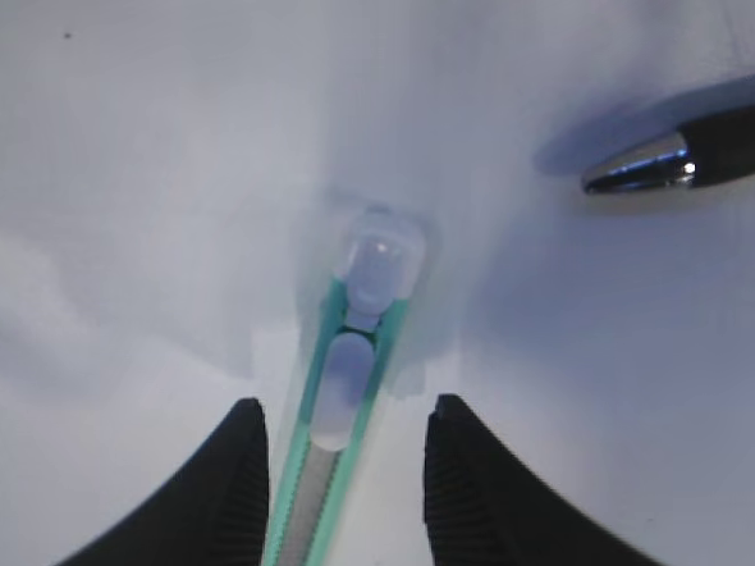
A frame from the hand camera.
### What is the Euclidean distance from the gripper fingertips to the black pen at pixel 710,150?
7.8 centimetres

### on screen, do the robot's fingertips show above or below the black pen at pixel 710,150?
below

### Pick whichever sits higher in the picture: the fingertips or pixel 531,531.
the fingertips

